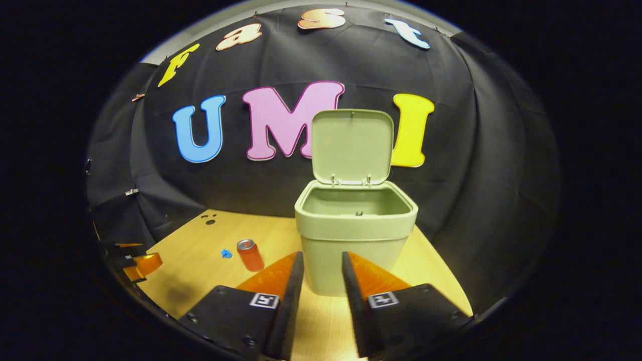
viewer distance to the spot at pixel (290, 198): 630 mm.
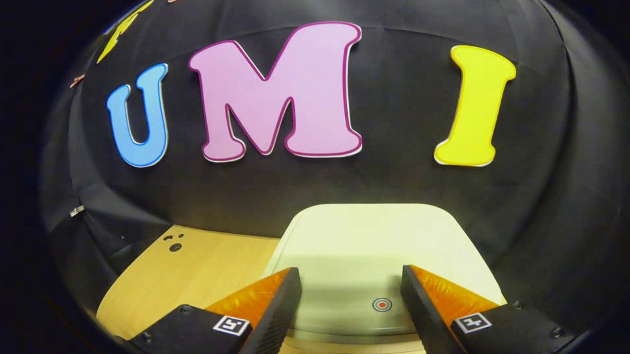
viewer distance to the spot at pixel (263, 333): 64 mm.
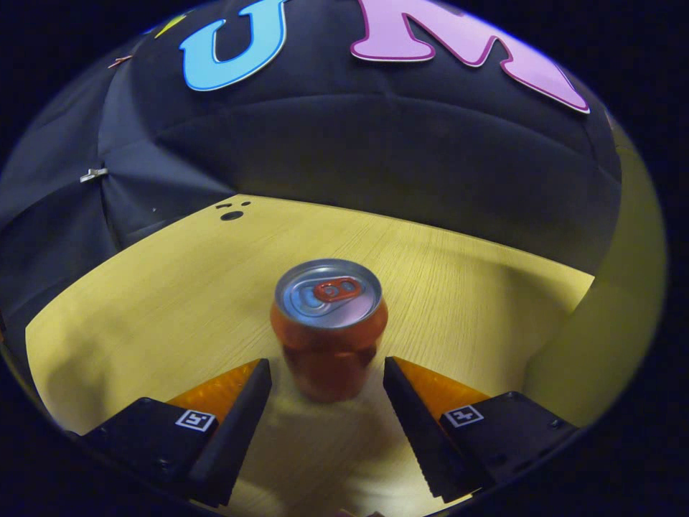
viewer distance to the spot at pixel (245, 220): 432 mm.
